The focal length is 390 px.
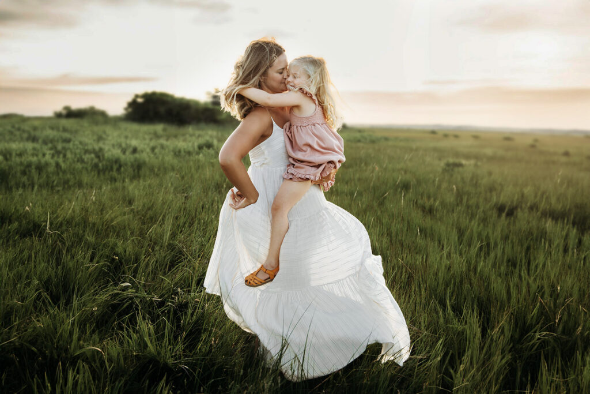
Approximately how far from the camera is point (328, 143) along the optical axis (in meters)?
2.05

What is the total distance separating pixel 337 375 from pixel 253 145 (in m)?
1.30

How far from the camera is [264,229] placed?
2156 millimetres

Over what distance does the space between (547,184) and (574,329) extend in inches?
241

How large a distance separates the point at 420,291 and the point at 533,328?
2.45 ft

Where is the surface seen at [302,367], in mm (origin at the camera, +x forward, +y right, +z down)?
(1882, 37, 821)

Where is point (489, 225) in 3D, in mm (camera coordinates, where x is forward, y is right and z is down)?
(4309, 2143, 317)

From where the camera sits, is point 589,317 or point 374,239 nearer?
point 589,317

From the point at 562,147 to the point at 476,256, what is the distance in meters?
20.6

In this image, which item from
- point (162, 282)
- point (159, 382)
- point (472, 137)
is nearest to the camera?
point (159, 382)

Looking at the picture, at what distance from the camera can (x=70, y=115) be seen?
2956 centimetres

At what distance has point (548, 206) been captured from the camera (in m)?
5.68

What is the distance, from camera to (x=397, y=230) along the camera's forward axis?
3.86 meters

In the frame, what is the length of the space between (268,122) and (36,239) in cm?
225

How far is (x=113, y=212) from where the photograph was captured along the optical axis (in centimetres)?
388

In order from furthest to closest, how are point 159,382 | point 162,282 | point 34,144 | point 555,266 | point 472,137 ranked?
1. point 472,137
2. point 34,144
3. point 555,266
4. point 162,282
5. point 159,382

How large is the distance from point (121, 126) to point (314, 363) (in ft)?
65.6

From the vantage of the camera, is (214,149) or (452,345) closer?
(452,345)

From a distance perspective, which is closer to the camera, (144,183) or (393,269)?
(393,269)

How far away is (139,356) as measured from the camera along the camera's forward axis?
1900 mm

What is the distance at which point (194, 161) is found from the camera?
745 centimetres

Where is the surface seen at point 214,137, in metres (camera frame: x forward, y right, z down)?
(13.05, -2.68, -1.98)

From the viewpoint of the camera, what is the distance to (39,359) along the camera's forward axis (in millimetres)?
1865
